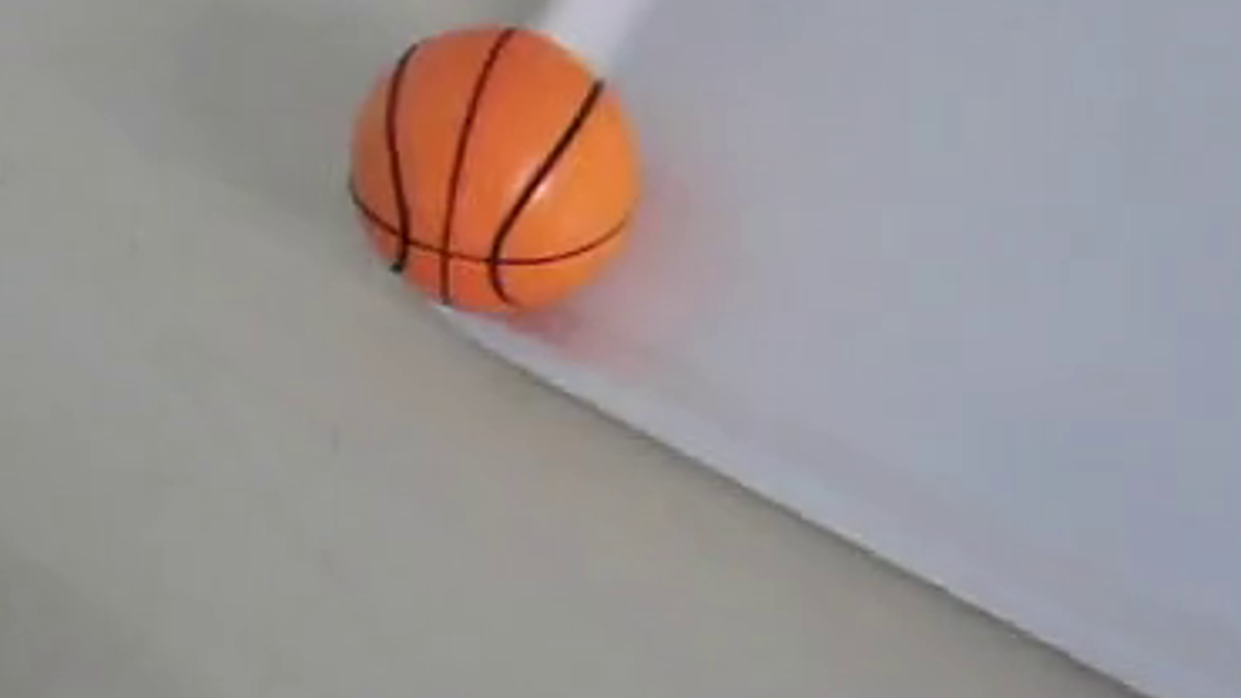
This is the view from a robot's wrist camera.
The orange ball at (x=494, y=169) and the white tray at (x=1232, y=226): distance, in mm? 145 millimetres.
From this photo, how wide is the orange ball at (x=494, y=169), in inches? 2 inches.
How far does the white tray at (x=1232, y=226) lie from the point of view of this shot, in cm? 33 centimetres.
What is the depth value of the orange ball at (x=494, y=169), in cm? 32 centimetres.
